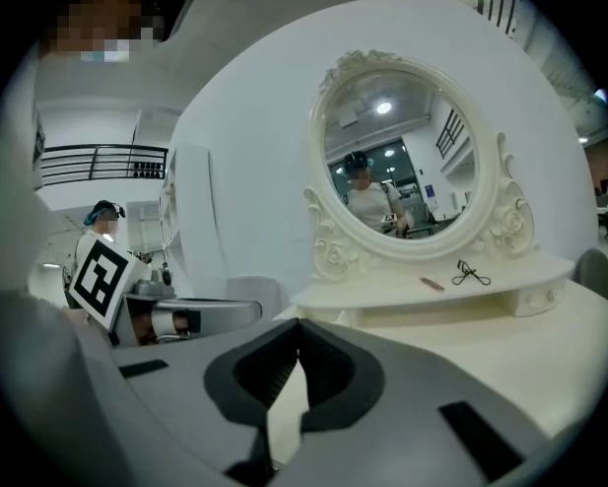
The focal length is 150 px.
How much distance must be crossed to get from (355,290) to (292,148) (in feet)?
1.845

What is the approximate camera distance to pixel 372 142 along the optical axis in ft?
1.275

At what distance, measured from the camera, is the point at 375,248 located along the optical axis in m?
0.373

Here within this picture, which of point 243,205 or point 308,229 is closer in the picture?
point 308,229

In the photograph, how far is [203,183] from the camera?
0.890 meters

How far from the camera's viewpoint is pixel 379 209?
0.400 metres

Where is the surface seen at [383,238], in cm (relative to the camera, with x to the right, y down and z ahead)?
(20.7, -1.4, 35.9)

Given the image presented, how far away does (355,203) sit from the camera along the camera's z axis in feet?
1.405

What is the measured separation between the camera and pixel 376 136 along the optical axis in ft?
1.242

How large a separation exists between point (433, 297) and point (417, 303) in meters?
0.033

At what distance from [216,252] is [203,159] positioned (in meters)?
0.717

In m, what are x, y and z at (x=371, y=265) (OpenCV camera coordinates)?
(0.192, 0.062, 0.396)

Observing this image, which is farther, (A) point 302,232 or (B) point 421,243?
(A) point 302,232

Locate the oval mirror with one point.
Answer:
(403, 155)

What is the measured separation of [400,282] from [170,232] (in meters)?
1.455

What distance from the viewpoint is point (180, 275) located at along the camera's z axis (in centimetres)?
115.5

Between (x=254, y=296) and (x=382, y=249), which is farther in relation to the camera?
(x=254, y=296)

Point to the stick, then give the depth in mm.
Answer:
(434, 284), 255 mm

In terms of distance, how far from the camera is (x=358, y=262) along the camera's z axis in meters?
0.417
